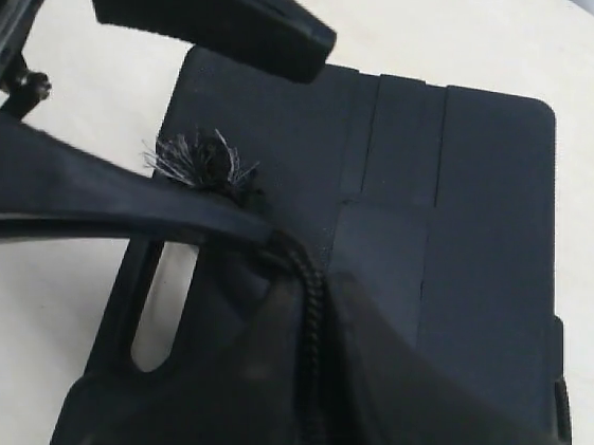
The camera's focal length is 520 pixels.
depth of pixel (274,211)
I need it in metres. It's about 0.26 m away.
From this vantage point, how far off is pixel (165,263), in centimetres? The depth is 30 cm.
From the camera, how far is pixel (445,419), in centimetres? Roughly 6 cm from the viewpoint.
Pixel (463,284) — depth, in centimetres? Maybe 25 cm.
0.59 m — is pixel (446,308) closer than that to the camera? Yes
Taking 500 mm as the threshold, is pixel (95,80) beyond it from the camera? No
